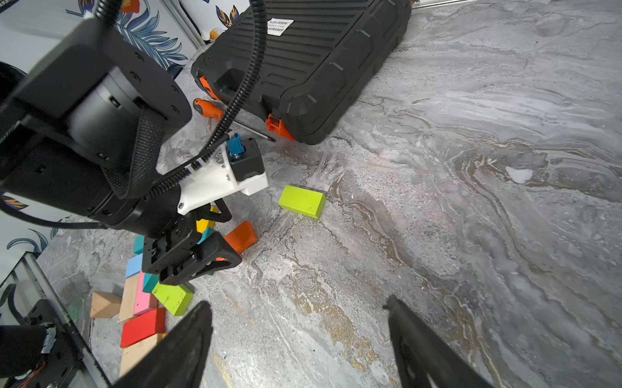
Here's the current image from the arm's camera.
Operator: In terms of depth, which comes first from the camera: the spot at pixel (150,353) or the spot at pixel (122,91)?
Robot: the spot at pixel (150,353)
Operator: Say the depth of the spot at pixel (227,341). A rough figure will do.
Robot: 259 mm
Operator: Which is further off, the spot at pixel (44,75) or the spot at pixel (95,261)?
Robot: the spot at pixel (95,261)
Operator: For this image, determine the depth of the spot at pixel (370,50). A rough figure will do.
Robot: 318 mm
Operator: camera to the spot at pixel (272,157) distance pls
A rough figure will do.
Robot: 372 mm
